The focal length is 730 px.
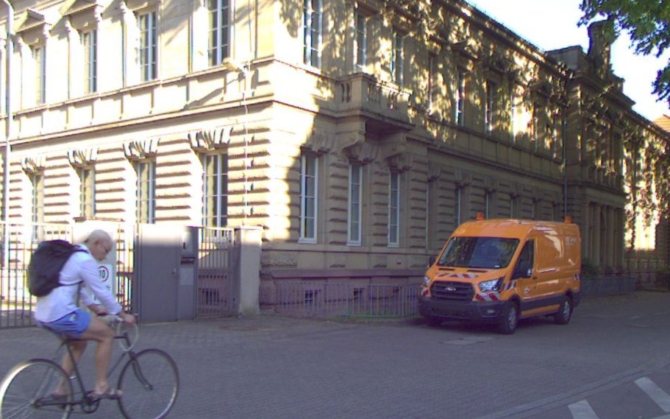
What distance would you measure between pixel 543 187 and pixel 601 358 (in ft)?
71.9

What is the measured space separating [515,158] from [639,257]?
2039 cm

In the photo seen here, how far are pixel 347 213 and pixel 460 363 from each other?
942 cm

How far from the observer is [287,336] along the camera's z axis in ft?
43.2

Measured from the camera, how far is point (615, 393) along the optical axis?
885 cm

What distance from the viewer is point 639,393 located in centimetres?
891

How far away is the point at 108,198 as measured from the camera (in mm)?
21226

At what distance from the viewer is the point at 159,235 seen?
49.2ft

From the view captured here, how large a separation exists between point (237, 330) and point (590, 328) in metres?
8.01

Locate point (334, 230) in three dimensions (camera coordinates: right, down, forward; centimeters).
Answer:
(-3, 53, 1960)

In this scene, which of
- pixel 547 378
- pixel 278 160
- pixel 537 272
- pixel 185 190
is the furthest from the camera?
pixel 185 190

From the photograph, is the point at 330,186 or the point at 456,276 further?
the point at 330,186

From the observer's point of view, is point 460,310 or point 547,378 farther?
point 460,310

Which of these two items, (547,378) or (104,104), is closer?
(547,378)

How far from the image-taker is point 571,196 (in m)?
35.8

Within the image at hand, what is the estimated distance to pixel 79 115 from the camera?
73.0 feet

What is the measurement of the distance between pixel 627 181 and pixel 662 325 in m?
29.1

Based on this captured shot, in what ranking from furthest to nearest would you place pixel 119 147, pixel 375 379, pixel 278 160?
pixel 119 147, pixel 278 160, pixel 375 379

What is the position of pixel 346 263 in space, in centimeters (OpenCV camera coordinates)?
(29, 144, 1995)

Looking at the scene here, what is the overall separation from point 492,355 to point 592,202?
90.5ft

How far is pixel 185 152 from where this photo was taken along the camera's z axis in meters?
19.3

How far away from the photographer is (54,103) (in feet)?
75.3

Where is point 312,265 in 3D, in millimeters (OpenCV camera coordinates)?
(-584, 1413, 18992)
